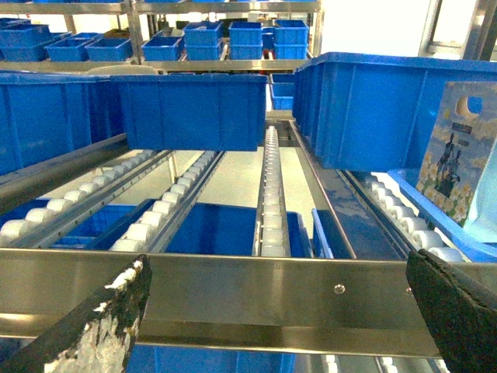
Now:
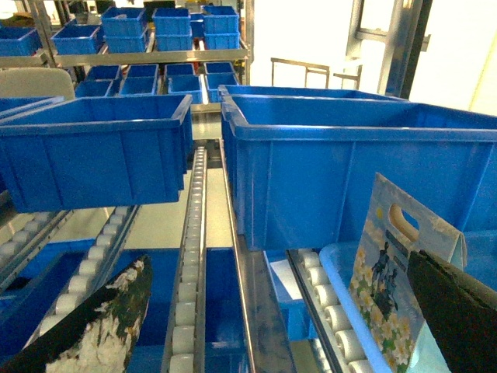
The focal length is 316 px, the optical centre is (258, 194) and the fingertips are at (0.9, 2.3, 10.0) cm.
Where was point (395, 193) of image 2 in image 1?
[463, 87]
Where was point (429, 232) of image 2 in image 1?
[491, 98]
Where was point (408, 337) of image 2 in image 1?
[467, 194]
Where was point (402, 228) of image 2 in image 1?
[468, 113]
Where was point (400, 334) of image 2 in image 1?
[461, 197]
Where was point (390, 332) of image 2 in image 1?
[451, 204]
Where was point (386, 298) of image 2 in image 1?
[449, 180]
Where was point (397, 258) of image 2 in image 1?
[462, 139]
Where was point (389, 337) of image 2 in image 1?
[450, 208]
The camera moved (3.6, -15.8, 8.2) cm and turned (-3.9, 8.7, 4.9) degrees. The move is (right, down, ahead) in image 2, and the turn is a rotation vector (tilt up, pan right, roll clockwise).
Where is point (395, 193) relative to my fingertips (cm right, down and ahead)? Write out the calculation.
Match in image 1: (463, 87)
Lens distortion: small
Corrected for the turn = (463, 87) rotated by (3.9, -8.7, -4.9) degrees = (395, 58)
Disparity in y = 58 - 193 = -135 px
Pixels from centre = 58 - 194 = -136 px
Depth = (focal length * move down - pixels from centre * move ahead) / disparity = (316 * (-15.8) - (-136) * 8.2) / (-135) = (-4992.8 - (-1115.2)) / (-135) = -3877.6 / (-135) = 28.7 cm
Right of the camera = (x - centre x) * depth / focal length = (395 - 258) * 28.7 / 316 = 12.4 cm
Down from the camera = (y - centre y) * depth / focal length = (193 - 194) * 28.7 / 316 = -0.1 cm
Offset = (right, down, depth) - fingertips = (12.4, -0.1, 28.7) - (0.9, 2.3, 10.0) = (11.5, -2.4, 18.7) cm
Would the fingertips close on that exact spot? no
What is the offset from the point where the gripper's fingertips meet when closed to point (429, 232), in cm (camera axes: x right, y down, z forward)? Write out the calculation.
Match in image 1: (491, 98)
Lens distortion: small
Corrected for the turn = (491, 98) rotated by (3.9, -8.7, -4.9) degrees = (419, 67)
Disparity in y = 67 - 232 = -165 px
Pixels from centre = 67 - 194 = -127 px
Depth = (focal length * move down - pixels from centre * move ahead) / disparity = (316 * (-15.8) - (-127) * 8.2) / (-165) = (-4992.8 - (-1041.4)) / (-165) = -3951.4 / (-165) = 23.9 cm
Right of the camera = (x - centre x) * depth / focal length = (429 - 258) * 23.9 / 316 = 12.9 cm
Down from the camera = (y - centre y) * depth / focal length = (232 - 194) * 23.9 / 316 = 2.9 cm
Offset = (right, down, depth) - fingertips = (12.9, 2.9, 23.9) - (0.9, 2.3, 10.0) = (12.0, 0.6, 13.9) cm
Would the fingertips close on that exact spot? no
